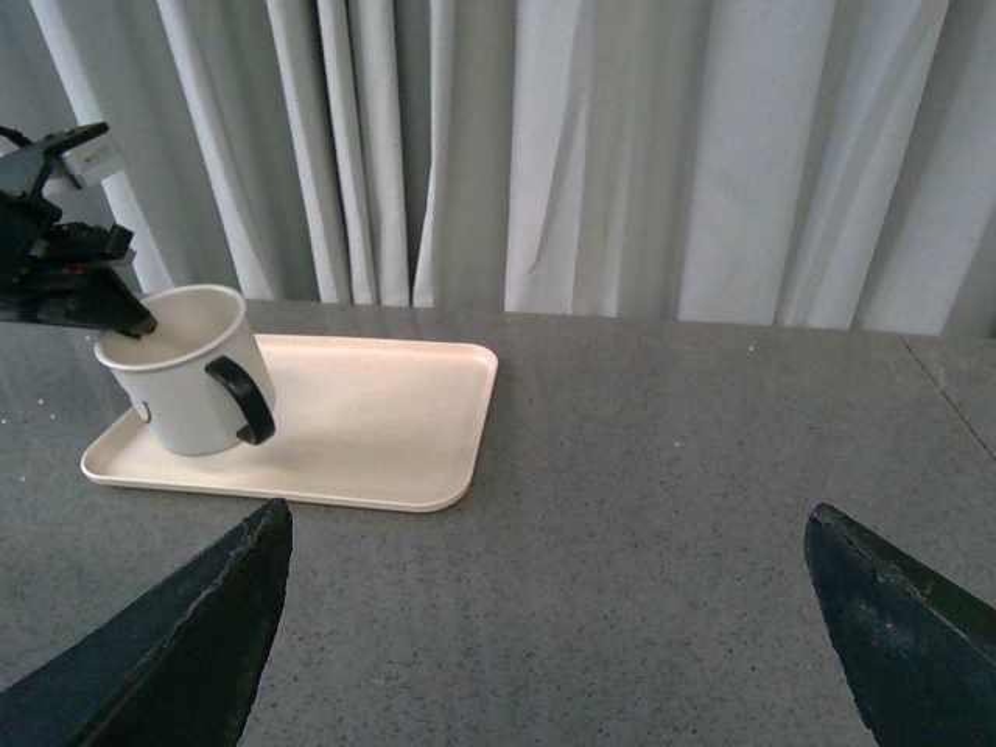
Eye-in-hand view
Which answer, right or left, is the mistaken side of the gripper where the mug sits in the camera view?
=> right
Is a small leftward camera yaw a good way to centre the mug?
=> yes
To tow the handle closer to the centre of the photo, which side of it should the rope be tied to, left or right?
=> right
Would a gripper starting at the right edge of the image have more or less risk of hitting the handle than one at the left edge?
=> less
